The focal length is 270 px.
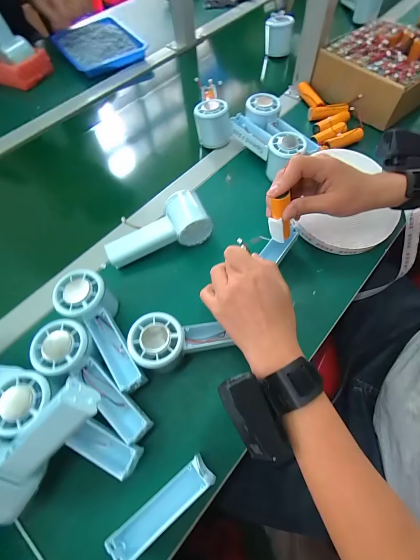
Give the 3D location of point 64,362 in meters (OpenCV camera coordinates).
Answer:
(-0.148, 0.085, 0.275)

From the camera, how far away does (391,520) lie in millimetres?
183

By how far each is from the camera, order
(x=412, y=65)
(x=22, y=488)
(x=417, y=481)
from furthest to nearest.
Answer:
(x=412, y=65) > (x=417, y=481) > (x=22, y=488)

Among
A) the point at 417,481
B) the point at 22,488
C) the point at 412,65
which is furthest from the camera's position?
the point at 412,65

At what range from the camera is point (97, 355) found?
298mm

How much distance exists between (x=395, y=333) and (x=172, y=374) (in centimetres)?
34.4

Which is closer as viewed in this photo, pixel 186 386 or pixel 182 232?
pixel 186 386

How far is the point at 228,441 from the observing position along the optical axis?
28.4 cm

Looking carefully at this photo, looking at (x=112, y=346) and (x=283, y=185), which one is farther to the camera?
(x=112, y=346)

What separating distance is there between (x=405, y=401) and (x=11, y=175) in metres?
1.083

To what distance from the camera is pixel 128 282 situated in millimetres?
378

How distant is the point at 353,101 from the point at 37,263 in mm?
1153

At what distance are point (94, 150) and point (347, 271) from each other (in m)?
0.876

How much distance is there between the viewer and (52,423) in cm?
21.5

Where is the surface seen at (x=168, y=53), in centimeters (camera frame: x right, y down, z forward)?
(-10.2, -56.2, 69.1)

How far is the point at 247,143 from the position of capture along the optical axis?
1.530ft

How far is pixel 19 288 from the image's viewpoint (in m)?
1.074

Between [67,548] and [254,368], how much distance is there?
0.813 ft

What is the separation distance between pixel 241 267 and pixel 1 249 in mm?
1095

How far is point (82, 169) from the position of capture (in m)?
0.912

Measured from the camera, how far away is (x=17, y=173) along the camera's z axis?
82.2 cm

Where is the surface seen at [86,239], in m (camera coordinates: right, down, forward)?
(-0.514, -0.165, 1.140)
